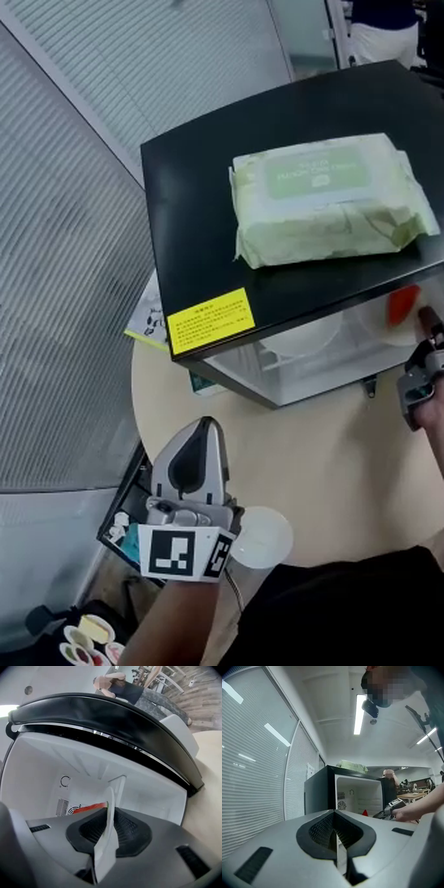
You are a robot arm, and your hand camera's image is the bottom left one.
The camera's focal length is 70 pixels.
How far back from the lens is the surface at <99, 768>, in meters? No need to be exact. The surface at <99, 768> sits about 0.13 m away.
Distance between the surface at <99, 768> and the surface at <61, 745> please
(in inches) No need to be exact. About 3 in.
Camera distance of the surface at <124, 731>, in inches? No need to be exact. Approximately 2 in.
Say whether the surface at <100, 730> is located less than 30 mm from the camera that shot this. no
